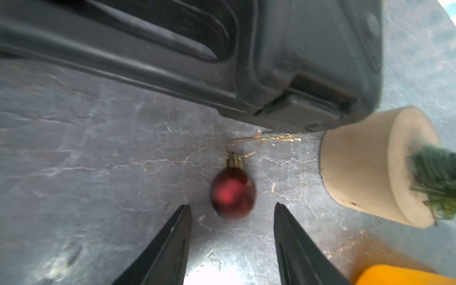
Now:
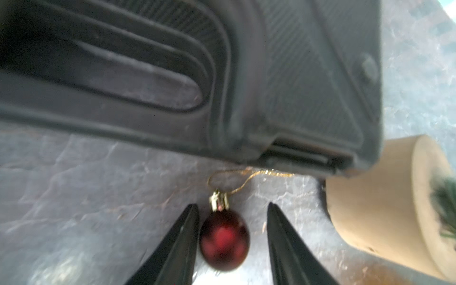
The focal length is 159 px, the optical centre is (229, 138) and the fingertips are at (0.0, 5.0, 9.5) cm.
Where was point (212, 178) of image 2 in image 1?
[226, 141]
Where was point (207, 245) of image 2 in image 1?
[218, 194]
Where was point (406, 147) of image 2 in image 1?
[390, 116]
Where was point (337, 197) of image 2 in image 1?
[329, 160]
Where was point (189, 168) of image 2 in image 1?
[206, 130]
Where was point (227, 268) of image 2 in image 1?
[235, 216]
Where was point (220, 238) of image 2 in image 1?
[230, 188]
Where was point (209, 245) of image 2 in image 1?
[219, 194]
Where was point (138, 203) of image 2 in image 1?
[162, 159]
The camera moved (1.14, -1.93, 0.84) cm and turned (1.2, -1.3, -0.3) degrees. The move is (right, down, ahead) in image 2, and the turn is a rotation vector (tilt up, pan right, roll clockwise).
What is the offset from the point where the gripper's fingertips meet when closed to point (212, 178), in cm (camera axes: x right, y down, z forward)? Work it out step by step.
Same point in image 1: (226, 141)
Lens distortion: small, but non-square pixels can throw off triangulation
Estimated depth ≈ 9.8 cm
Right of the camera ≈ -1.1 cm
Down from the camera ≈ 2.3 cm
From the fingertips = (right, down, depth) − fingertips = (-1.1, 2.3, 9.8) − (0.0, 5.0, 9.5) = (-1.1, -2.7, 0.3) cm
Between the fingers? no
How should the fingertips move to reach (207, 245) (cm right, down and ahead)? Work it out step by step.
Same point in image 1: (218, 194)
Lens distortion: small
With the camera's turn undone = (218, 194) rotated by (-1.2, 1.3, 0.3) degrees = (221, 198)
Parallax in y = 198 − 245 = -47 px
Pixels from centre = 198 − 138 = 60 px
Depth = (focal length × move down − pixels from centre × move ahead) / parallax = (159 × (-1.93) − 60 × 0.84) / (-47) = (-306.87 − 50.4) / (-47) = -357.27 / (-47) = 7.6 cm
Right of the camera ≈ -1.0 cm
Down from the camera ≈ 4.8 cm
From the fingertips = (right, down, depth) − fingertips = (-1.0, 4.8, 7.6) − (0.0, 5.0, 9.5) = (-1.0, -0.2, -1.9) cm
Between the fingers? maybe
